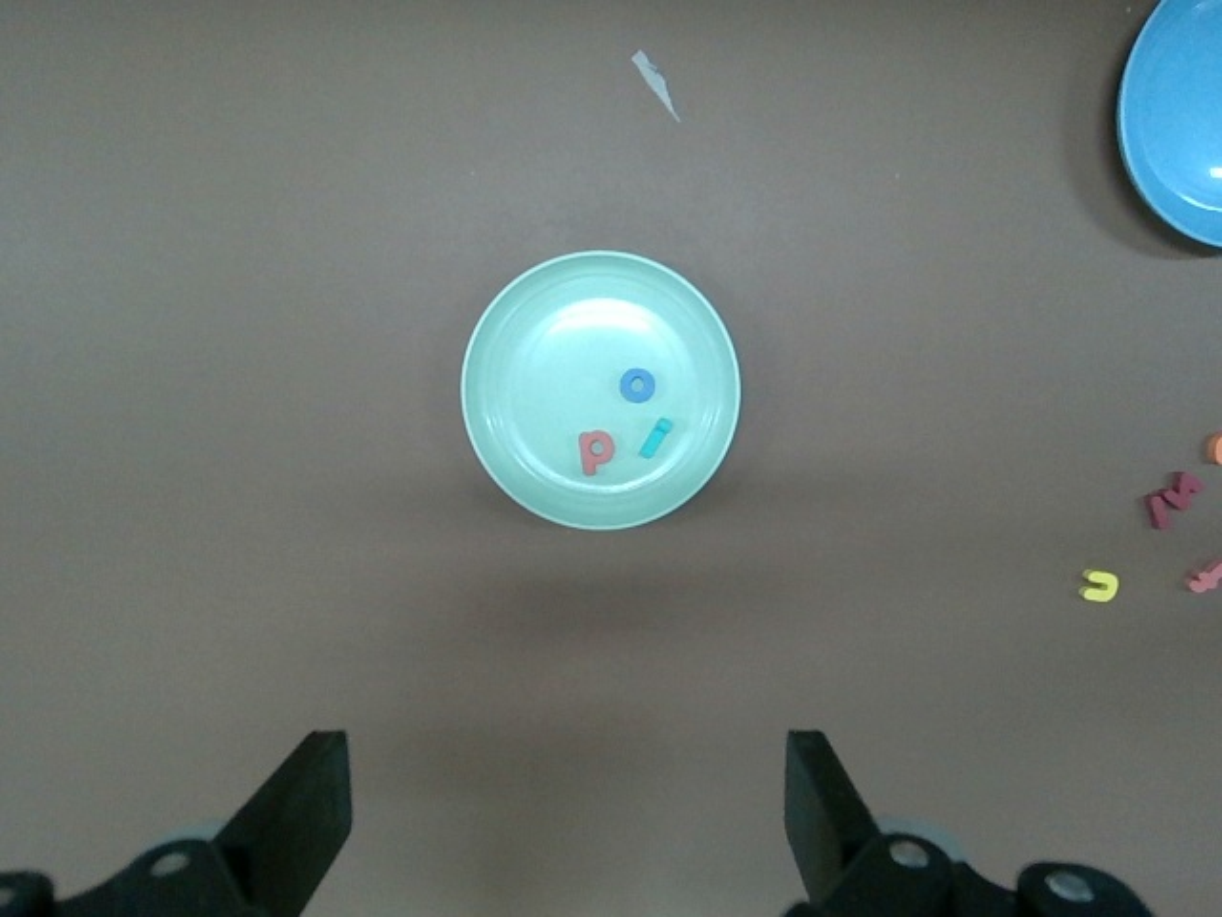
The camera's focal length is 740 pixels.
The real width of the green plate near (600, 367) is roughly 19.6 cm.
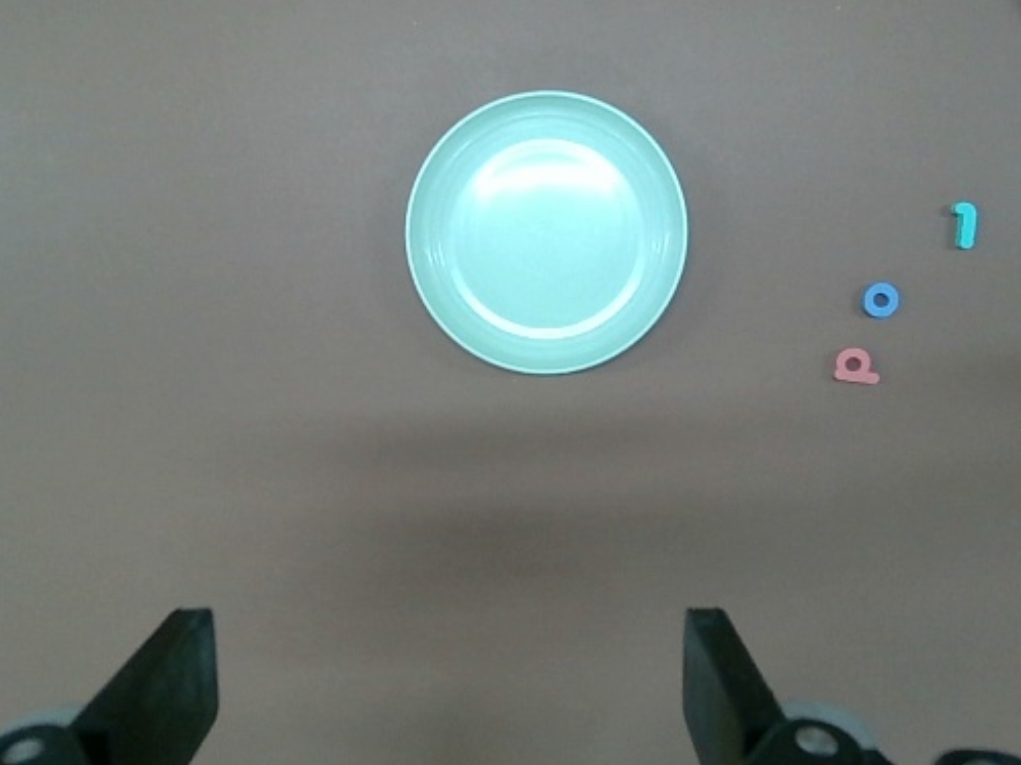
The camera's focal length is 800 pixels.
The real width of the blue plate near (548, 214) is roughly 19.5 cm.
